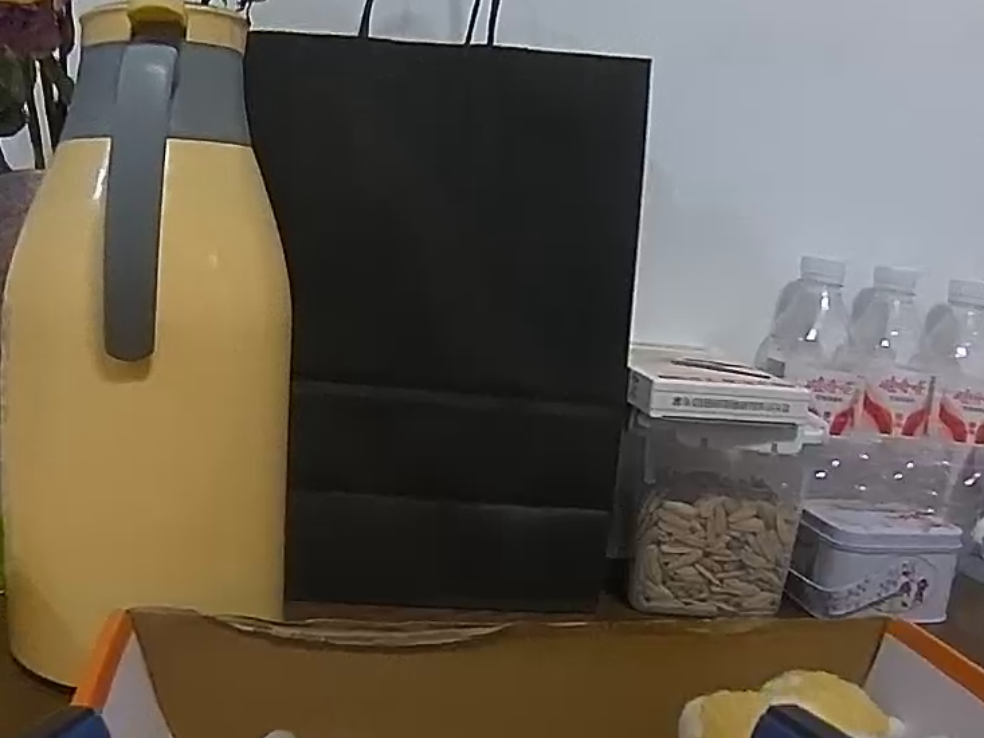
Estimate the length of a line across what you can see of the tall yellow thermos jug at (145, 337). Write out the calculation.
Actual size ≈ 13.0 cm
Endpoints: (4, 336), (289, 339)
Size in pixels = sqrt((289 - 4)^2 + (339 - 336)^2) = 285 px
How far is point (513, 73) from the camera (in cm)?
53.1
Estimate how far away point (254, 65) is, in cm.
53.2
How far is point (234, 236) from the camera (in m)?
0.422
